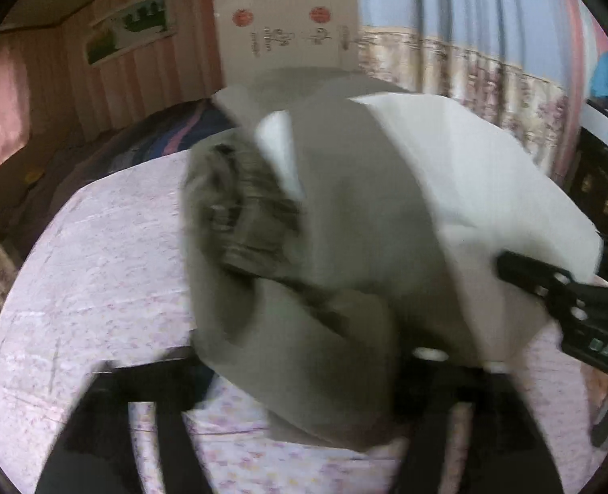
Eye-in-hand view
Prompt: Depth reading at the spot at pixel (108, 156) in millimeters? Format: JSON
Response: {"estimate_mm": 1177}

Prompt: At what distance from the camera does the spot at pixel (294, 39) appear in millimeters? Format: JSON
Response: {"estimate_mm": 1774}

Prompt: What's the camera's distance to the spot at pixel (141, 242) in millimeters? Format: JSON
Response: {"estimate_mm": 232}

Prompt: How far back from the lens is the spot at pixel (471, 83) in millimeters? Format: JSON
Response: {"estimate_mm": 433}

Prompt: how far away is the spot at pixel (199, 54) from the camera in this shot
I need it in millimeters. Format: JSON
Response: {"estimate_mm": 2023}

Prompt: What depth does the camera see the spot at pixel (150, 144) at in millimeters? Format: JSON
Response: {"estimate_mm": 1156}

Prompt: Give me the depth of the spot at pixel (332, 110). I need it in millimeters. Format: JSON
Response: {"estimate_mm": 126}

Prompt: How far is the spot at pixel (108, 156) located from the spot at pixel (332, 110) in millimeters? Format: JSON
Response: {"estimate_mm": 1754}

